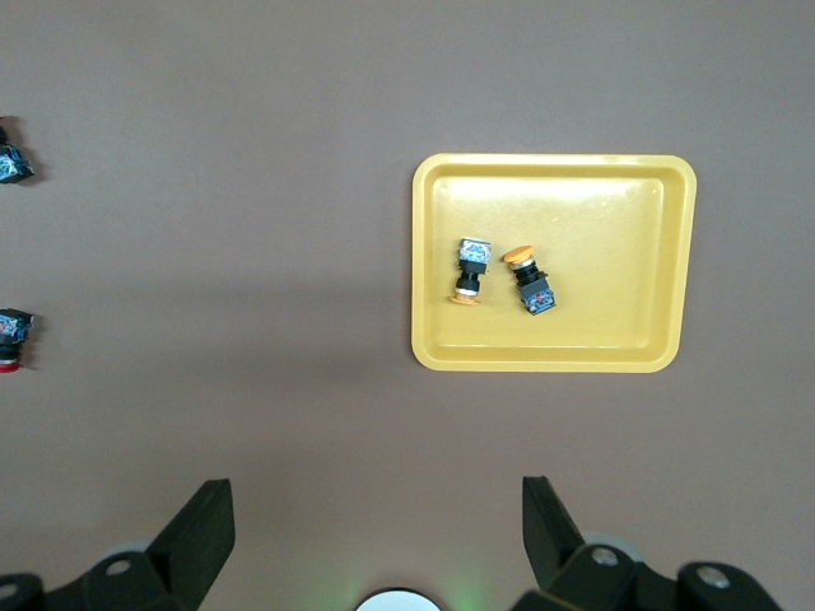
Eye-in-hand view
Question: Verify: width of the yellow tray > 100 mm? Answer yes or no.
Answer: yes

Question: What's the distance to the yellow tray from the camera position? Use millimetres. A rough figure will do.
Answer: about 612 mm

